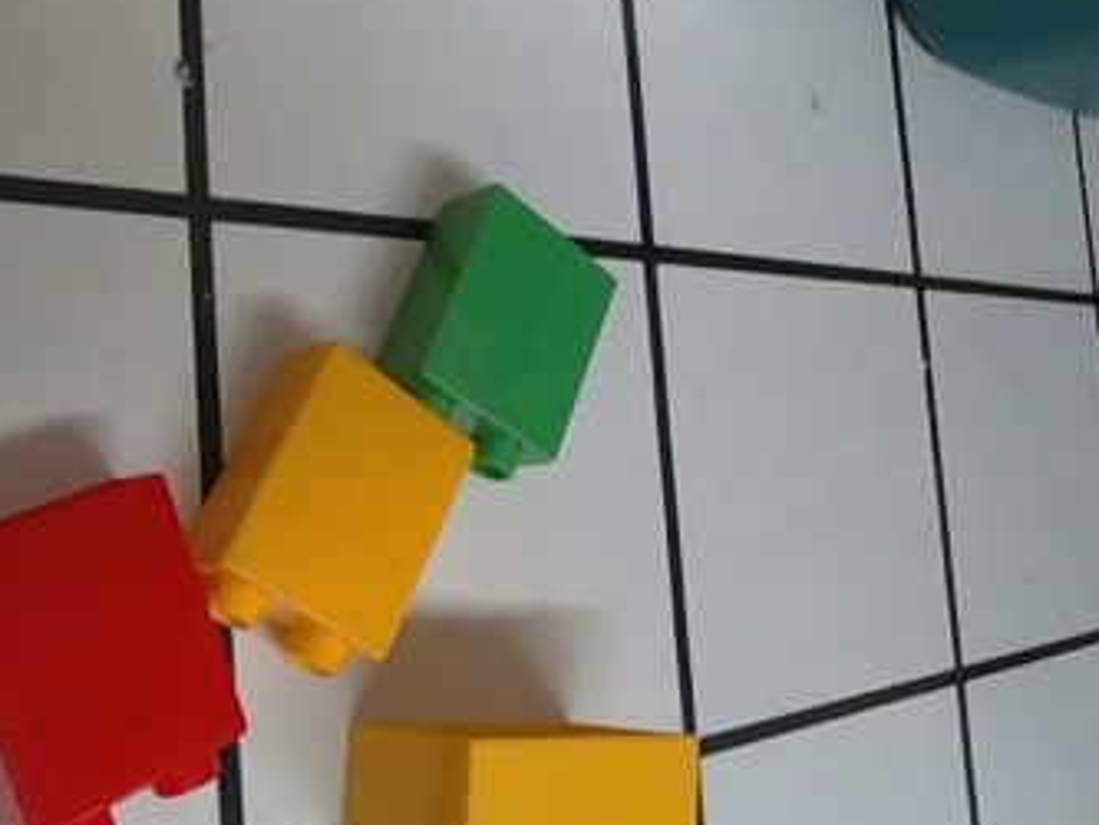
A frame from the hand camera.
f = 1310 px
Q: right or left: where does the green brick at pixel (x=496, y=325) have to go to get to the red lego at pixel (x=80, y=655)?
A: left
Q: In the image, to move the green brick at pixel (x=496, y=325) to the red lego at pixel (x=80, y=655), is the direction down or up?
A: down
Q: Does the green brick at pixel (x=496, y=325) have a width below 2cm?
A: Nope
